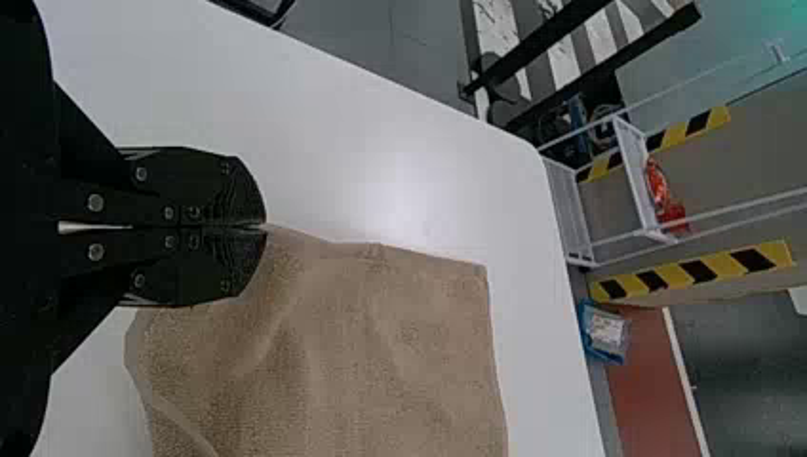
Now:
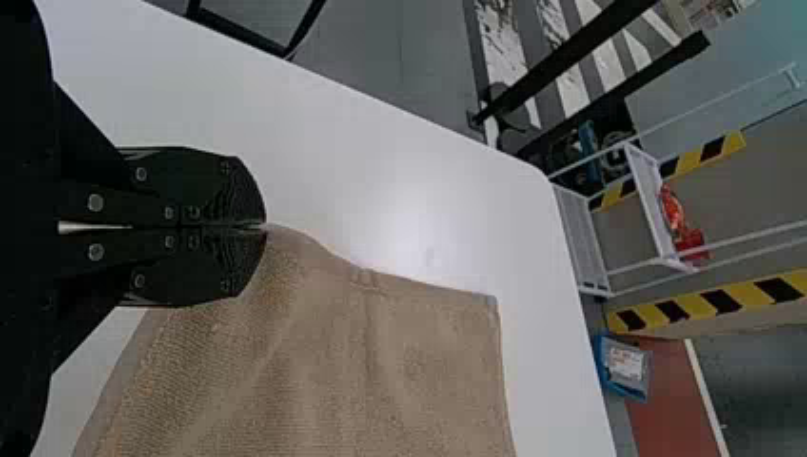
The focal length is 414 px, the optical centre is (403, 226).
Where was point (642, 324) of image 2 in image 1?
[623, 293]
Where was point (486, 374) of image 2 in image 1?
[479, 337]
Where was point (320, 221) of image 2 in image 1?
[325, 195]
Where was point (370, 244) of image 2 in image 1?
[371, 217]
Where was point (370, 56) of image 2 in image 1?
[360, 23]
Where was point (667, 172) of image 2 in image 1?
[653, 145]
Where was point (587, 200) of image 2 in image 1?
[574, 173]
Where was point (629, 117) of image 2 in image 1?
[618, 89]
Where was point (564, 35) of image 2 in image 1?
[557, 4]
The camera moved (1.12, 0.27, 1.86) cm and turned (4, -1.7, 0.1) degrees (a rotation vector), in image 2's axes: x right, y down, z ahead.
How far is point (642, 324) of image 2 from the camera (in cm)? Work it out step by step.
Match in image 1: (623, 293)
Lens distortion: small
With the camera's turn undone = (623, 293) rotated by (-4, 1.7, -0.1) degrees = (642, 324)
Disparity in x = 642 − 642 = 0 px, too small to triangulate
Estimated depth ≈ 193.1 cm
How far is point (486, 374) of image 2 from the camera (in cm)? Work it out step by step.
Match in image 1: (479, 337)
Lens distortion: small
With the camera's turn undone = (479, 337) rotated by (-4, 1.7, -0.1) degrees = (494, 369)
Disparity in x = 494 − 486 = 8 px, too small to triangulate
Estimated depth ≈ 36.9 cm
